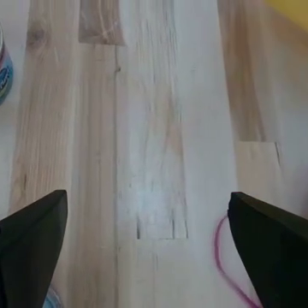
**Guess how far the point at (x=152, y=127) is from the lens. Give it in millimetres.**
about 228 millimetres

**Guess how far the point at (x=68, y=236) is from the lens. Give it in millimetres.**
about 191 millimetres

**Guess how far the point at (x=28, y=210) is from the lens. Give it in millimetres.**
about 81 millimetres

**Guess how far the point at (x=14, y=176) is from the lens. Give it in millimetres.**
about 193 millimetres

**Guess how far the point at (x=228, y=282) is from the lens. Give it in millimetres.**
about 208 millimetres

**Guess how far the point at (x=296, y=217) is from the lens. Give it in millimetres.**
about 87 millimetres

